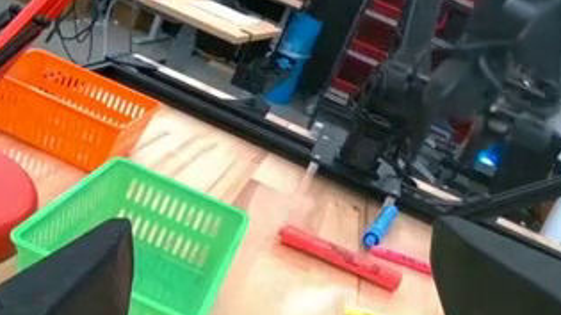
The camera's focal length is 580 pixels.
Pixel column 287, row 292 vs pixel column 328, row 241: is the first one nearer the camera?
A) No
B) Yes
B
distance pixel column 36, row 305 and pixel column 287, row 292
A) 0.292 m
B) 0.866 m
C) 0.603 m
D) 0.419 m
D
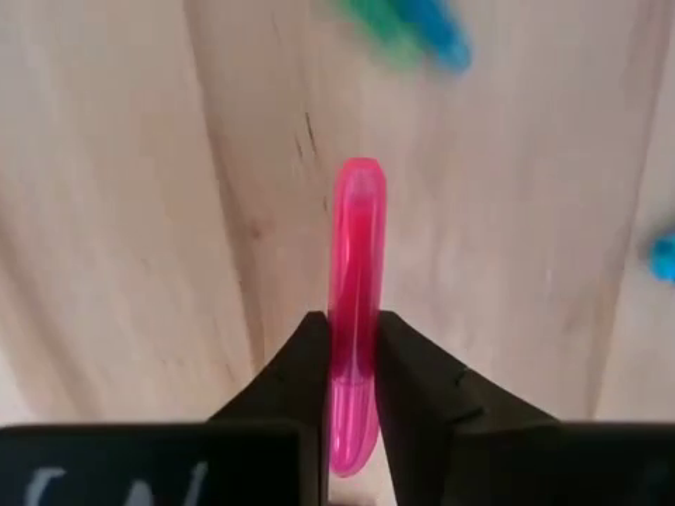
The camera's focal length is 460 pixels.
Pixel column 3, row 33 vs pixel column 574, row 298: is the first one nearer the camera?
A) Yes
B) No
A
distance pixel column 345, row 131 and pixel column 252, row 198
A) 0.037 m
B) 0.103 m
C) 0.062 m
A
